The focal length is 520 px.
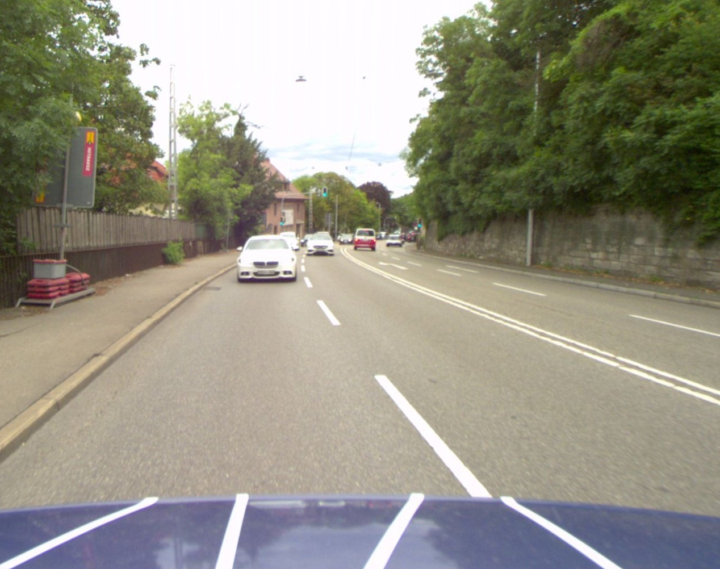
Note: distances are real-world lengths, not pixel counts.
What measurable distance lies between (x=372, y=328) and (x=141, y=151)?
14.3 meters

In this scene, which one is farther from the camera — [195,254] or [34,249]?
[195,254]

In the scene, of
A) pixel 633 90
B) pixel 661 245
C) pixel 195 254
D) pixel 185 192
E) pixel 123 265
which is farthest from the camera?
pixel 185 192

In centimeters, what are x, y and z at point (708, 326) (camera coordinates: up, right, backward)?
(-69, 614, -1138)

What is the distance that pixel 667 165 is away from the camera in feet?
50.8

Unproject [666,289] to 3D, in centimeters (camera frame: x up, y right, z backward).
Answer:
(-2, 819, -1688)

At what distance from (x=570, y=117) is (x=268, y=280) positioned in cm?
1221

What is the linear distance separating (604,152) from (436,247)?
90.5 feet

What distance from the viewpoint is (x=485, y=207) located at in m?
28.0

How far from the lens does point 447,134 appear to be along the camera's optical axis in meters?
34.0

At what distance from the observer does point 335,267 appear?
23926 millimetres

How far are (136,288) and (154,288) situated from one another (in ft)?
1.62

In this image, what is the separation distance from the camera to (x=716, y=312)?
13390 mm

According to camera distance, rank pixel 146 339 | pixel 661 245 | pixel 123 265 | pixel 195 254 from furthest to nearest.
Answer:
pixel 195 254, pixel 661 245, pixel 123 265, pixel 146 339

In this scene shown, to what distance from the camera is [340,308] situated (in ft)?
37.2

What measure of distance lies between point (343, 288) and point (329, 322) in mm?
5786

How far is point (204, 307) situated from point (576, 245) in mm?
15635

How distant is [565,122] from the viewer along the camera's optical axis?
20337 mm

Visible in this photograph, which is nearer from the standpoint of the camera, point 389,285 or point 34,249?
point 34,249

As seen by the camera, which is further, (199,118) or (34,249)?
(199,118)

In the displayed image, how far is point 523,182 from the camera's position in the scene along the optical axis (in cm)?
2453

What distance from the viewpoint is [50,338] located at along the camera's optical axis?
681cm

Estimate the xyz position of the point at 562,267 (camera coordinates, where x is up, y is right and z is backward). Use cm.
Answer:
(78, 755, -2274)
